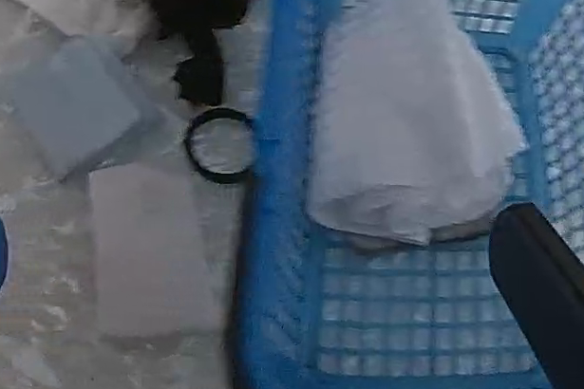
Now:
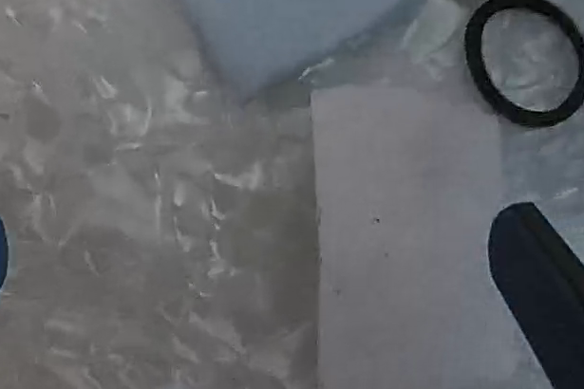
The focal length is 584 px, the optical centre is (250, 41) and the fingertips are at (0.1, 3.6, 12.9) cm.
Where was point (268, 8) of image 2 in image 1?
[70, 132]
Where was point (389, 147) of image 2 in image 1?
[129, 197]
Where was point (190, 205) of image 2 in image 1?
[39, 245]
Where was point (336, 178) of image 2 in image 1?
[103, 220]
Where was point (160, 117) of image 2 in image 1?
[22, 198]
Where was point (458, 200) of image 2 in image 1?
[169, 223]
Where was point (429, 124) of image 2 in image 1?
[148, 184]
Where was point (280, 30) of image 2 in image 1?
[75, 143]
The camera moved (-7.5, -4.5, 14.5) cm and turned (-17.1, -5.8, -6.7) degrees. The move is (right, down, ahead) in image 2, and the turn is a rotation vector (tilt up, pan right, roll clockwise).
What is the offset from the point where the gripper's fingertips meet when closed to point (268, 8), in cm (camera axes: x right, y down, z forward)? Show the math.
Match in image 1: (70, 132)
Lens distortion: too large to triangulate
Estimated depth ~ 18.1 cm
Right of the camera = (x - centre x) * depth / focal length = (268 - 250) * 18.1 / 584 = 0.6 cm
Down from the camera = (y - centre y) * depth / focal length = (8 - 41) * 18.1 / 584 = -1.0 cm
Offset = (right, down, depth) - fingertips = (0.6, -1.0, 18.1) - (0.1, 3.6, 12.9) = (0.5, -4.6, 5.2) cm
If I closed now, would that point be between the fingertips? no
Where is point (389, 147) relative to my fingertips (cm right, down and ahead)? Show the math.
Match in image 1: (129, 197)
Lens distortion: too large to triangulate
Estimated depth ~ 15.9 cm
Right of the camera ~ 3.9 cm
Down from the camera ~ 3.0 cm
Offset = (right, down, depth) - fingertips = (3.9, 3.0, 15.9) - (0.1, 3.6, 12.9) = (3.8, -0.6, 3.0) cm
If I closed now, would that point be between the fingertips? no
